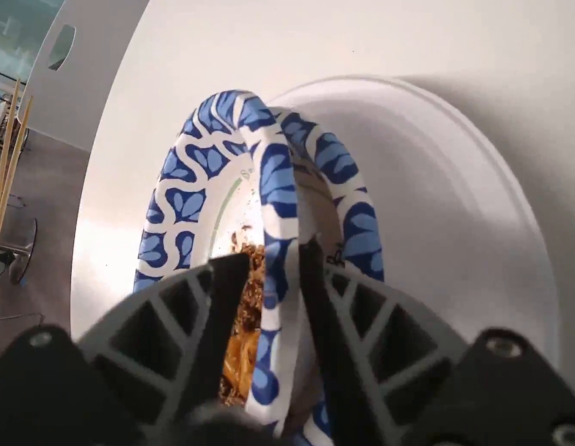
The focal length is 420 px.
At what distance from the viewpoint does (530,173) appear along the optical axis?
6.75 inches

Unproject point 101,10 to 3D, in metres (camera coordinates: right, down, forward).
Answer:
(-0.471, -0.525, 0.943)

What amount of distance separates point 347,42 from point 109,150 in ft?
1.244

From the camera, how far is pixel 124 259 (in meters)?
0.408

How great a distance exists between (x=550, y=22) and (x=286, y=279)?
17.2 centimetres

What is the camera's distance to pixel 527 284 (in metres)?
0.135

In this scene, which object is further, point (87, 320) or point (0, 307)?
point (0, 307)

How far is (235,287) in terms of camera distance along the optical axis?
114 mm

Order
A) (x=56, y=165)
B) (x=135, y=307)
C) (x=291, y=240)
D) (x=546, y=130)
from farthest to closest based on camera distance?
(x=56, y=165)
(x=546, y=130)
(x=291, y=240)
(x=135, y=307)

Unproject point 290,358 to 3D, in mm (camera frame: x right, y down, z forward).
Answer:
(1, 41, 130)

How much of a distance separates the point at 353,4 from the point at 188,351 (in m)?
0.266

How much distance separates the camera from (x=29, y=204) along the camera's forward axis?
3.703 metres

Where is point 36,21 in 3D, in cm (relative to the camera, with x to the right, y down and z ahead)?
(-136.0, -105.5, 196.4)

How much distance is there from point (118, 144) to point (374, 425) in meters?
0.508

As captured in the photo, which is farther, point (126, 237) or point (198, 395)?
point (126, 237)

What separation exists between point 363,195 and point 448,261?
0.156 ft

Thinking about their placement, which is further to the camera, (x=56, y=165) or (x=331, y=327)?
(x=56, y=165)

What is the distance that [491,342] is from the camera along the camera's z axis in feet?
0.257

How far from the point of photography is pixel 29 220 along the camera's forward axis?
3520 mm

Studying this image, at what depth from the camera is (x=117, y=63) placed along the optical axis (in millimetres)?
1015

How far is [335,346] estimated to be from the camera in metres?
0.090

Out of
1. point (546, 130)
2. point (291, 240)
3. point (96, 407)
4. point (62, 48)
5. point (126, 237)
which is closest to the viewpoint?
point (96, 407)

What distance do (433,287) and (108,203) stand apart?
40.2cm
